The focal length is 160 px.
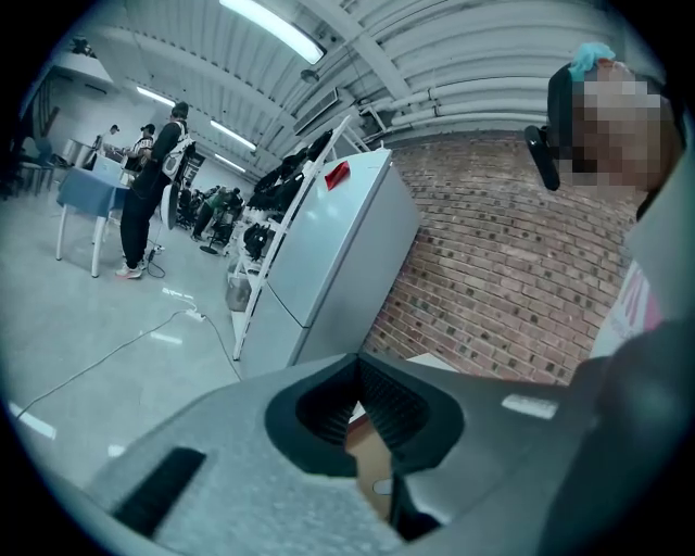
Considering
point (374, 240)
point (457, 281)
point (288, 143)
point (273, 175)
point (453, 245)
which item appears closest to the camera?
point (374, 240)

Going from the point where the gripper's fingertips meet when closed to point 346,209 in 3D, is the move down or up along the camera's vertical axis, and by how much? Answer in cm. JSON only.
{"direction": "up", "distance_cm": 32.1}

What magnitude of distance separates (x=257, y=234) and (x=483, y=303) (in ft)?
5.311

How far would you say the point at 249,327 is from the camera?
958 mm

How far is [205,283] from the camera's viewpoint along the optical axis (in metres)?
1.669

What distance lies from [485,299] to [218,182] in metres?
6.436

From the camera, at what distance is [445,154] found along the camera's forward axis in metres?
1.102

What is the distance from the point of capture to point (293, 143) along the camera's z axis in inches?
112.00

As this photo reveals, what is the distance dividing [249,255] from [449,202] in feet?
6.148

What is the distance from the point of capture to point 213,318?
1228mm

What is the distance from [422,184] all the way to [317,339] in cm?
135.0

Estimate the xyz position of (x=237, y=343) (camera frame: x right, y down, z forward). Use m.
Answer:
(-0.823, 0.513, 0.981)

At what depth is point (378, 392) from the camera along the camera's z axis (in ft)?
0.280

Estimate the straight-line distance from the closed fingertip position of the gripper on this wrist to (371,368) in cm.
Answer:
2.0

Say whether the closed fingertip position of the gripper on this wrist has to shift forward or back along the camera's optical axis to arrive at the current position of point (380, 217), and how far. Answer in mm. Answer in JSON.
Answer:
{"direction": "forward", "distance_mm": 614}

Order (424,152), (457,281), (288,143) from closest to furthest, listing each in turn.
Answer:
(457,281) → (424,152) → (288,143)

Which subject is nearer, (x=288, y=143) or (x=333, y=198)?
(x=333, y=198)

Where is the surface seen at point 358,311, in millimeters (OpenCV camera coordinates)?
(37, 209, 867)

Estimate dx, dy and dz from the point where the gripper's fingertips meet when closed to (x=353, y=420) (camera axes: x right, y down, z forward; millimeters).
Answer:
(-4, 381, 272)

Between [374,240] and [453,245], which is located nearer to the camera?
[374,240]

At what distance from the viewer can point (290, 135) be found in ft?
8.454

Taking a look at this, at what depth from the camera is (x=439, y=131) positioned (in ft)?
3.951

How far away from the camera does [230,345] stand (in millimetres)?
1072

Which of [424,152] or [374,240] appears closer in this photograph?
[374,240]

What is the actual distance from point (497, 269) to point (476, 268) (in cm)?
11.9

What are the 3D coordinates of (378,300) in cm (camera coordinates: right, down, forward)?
(16.0, 16.8, 97.3)

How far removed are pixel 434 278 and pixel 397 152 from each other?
143.8cm
